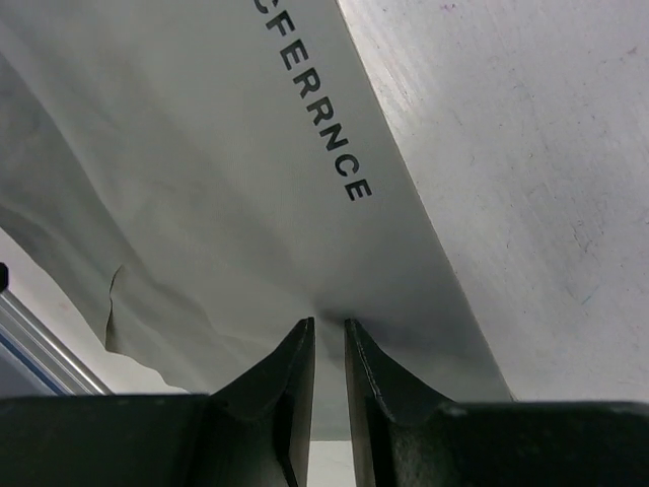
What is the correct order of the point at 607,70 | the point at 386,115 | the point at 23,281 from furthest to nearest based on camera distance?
the point at 23,281, the point at 386,115, the point at 607,70

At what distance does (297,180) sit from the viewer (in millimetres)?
129

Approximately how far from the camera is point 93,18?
0.417 ft

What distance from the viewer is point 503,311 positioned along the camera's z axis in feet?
0.412

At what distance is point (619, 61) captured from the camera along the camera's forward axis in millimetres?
83

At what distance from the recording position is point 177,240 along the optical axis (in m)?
0.166

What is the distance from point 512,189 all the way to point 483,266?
0.026 metres

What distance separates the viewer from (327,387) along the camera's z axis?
0.583 ft

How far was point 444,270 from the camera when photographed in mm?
126

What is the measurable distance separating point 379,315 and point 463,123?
0.237 feet

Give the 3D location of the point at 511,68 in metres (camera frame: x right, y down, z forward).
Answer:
(0.041, -0.042, 0.091)

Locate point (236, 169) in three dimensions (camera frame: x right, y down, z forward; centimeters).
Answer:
(-3.2, -2.7, 13.5)

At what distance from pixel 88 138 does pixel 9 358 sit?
0.911 feet

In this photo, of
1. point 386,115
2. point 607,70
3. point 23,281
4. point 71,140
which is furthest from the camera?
point 23,281

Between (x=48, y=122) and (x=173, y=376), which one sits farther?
(x=173, y=376)

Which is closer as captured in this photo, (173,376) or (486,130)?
(486,130)

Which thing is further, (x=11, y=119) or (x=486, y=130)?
(x=11, y=119)

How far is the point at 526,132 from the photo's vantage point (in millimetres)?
97

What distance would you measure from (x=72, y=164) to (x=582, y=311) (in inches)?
7.90

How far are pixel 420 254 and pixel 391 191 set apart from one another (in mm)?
23

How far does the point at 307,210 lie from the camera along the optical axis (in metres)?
0.133

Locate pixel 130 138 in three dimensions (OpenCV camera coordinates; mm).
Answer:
(-75, -41, 147)
